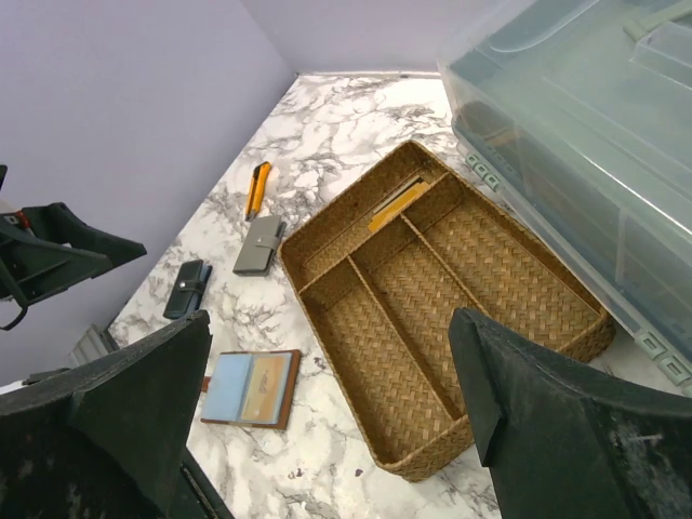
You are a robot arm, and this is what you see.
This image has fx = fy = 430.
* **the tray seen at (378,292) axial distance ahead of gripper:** 24 cm
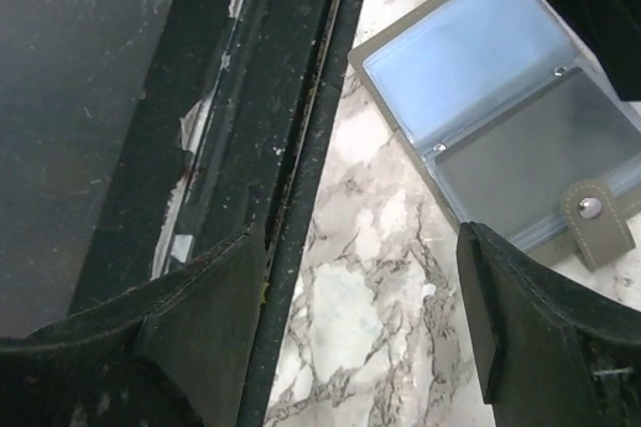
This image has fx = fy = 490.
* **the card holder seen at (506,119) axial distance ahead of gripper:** 10 cm
